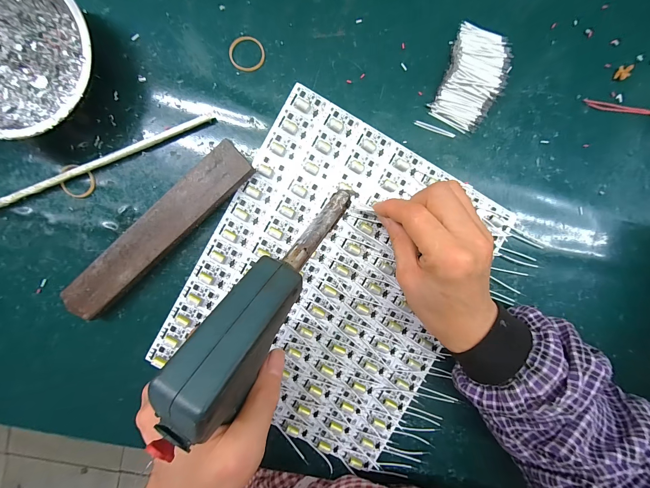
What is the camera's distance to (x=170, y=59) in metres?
0.242

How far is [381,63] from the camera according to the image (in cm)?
24.9

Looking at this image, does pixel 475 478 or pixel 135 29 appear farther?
pixel 475 478

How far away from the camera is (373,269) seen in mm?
260

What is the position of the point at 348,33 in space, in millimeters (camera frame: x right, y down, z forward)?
(21, -188, 245)

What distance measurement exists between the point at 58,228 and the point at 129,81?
145mm

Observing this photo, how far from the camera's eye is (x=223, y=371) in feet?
0.375

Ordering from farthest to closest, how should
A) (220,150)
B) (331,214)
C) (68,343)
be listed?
(68,343) > (220,150) > (331,214)

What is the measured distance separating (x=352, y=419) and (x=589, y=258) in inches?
11.08

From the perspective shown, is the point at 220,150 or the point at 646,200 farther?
the point at 646,200

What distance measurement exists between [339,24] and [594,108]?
0.252m

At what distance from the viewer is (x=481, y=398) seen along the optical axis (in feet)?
0.723

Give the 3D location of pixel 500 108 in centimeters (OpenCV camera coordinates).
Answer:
(16.5, -12.7, 25.9)

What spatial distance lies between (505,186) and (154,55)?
34.2 cm

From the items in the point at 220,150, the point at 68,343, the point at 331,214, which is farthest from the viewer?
the point at 68,343

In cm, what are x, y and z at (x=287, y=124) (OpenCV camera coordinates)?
(-3.3, -10.6, 24.3)

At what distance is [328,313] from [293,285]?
12.6 cm

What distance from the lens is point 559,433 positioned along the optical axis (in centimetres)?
20.3

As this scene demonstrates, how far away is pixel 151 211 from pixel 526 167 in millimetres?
347

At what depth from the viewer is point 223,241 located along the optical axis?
25.2cm

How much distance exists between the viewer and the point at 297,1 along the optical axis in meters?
0.242

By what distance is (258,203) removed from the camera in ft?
0.827
